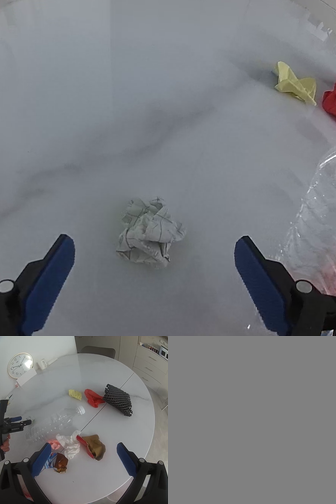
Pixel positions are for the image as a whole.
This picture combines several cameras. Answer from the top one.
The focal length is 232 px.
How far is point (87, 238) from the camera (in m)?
0.146
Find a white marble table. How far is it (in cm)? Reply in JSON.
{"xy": [119, 105], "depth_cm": 19.1}
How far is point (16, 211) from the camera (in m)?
0.147
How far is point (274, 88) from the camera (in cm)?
22.5
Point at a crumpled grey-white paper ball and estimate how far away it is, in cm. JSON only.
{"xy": [148, 232], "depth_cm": 12.6}
